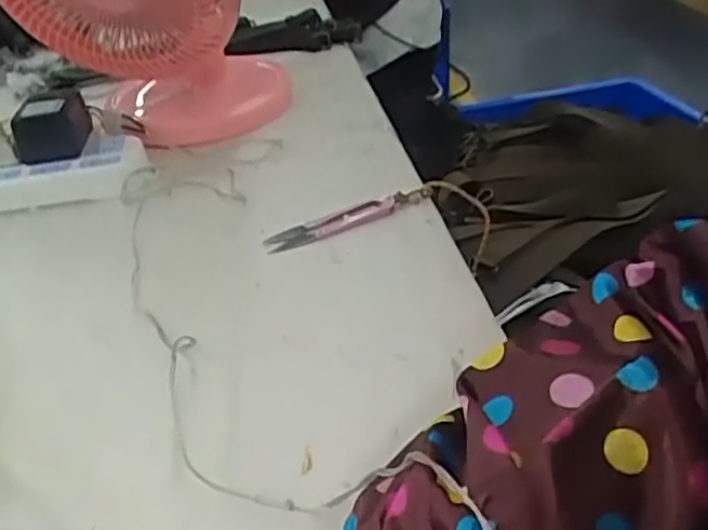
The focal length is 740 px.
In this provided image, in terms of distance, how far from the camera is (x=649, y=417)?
29.1cm

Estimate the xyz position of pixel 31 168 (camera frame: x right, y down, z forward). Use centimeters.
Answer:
(-27.8, -8.3, 64.3)

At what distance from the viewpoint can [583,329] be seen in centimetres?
34.4

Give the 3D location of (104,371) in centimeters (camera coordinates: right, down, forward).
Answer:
(-16.1, 6.9, 47.8)

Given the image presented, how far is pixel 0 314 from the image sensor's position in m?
0.52

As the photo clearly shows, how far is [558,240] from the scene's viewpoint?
0.85 m

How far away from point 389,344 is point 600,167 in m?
0.66

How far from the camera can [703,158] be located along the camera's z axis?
1029 mm

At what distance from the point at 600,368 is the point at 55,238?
1.501 feet

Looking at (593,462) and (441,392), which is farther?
(441,392)

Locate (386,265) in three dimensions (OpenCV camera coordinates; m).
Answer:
(0.022, 0.000, 0.512)

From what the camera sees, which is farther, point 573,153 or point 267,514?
point 573,153

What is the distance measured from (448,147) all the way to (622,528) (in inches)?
33.57

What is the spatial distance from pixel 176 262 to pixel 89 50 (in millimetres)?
325

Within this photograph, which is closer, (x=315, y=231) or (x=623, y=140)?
(x=315, y=231)

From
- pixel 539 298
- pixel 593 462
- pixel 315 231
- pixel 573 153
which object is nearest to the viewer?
pixel 593 462

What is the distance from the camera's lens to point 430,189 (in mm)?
580

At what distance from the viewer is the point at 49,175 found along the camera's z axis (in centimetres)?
63.3

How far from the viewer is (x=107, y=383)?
1.540 feet

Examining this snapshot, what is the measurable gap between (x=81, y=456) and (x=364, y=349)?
17.2 centimetres

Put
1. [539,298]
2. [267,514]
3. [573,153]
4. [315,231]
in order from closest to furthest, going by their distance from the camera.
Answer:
[267,514] < [315,231] < [539,298] < [573,153]

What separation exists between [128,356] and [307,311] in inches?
4.74

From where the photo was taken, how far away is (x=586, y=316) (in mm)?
351
